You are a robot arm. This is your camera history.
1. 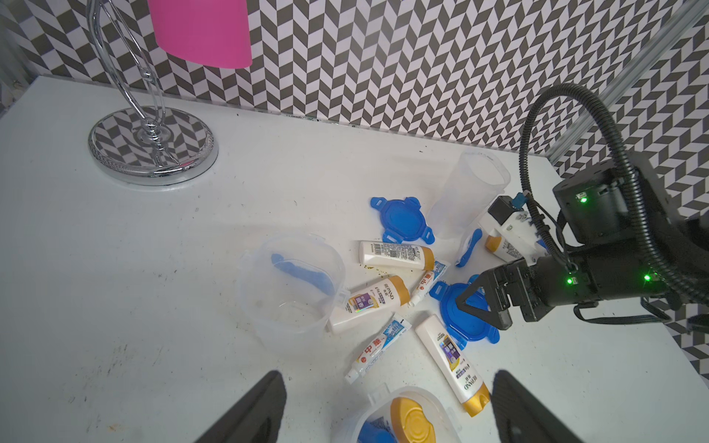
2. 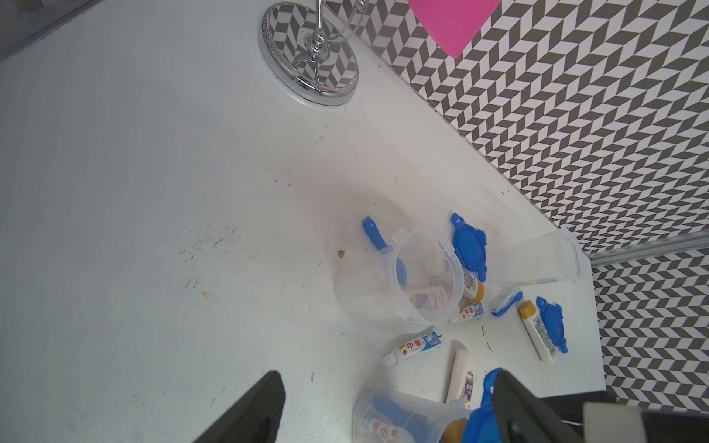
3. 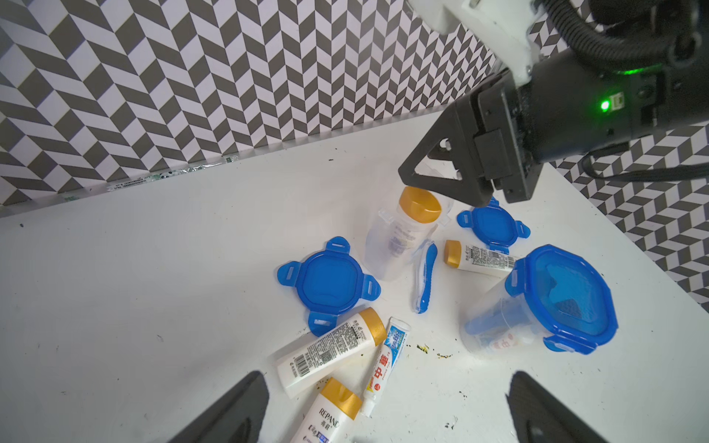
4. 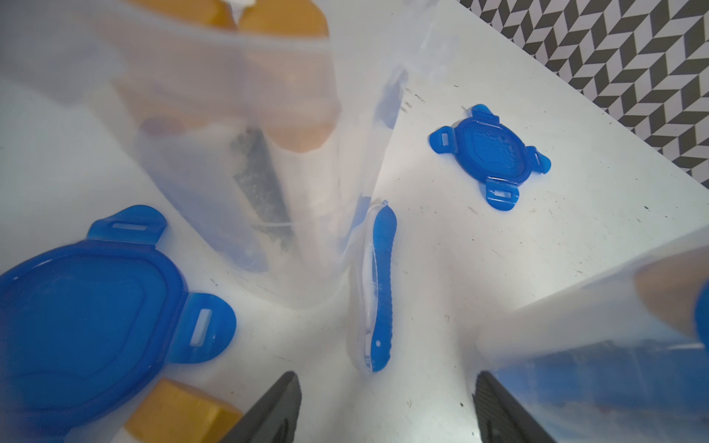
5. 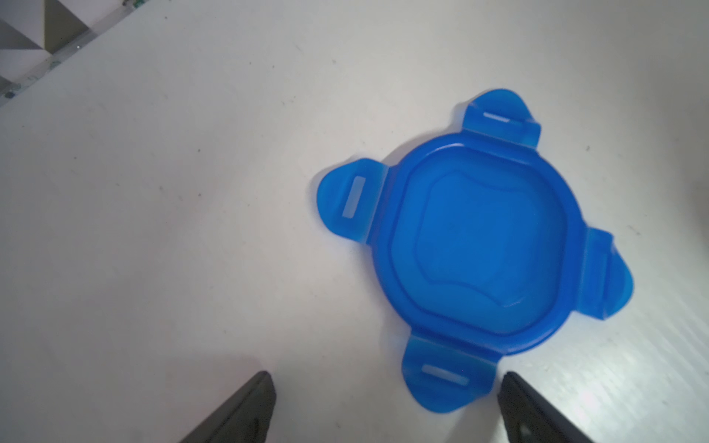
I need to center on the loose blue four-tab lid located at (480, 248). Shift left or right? right
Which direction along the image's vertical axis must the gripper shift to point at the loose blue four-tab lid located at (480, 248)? up
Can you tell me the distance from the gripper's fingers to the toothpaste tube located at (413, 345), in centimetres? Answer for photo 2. 26.7
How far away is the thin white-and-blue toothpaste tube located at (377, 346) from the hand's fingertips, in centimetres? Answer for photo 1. 23.3
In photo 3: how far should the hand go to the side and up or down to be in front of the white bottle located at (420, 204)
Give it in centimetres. right 4.3, up 0.6
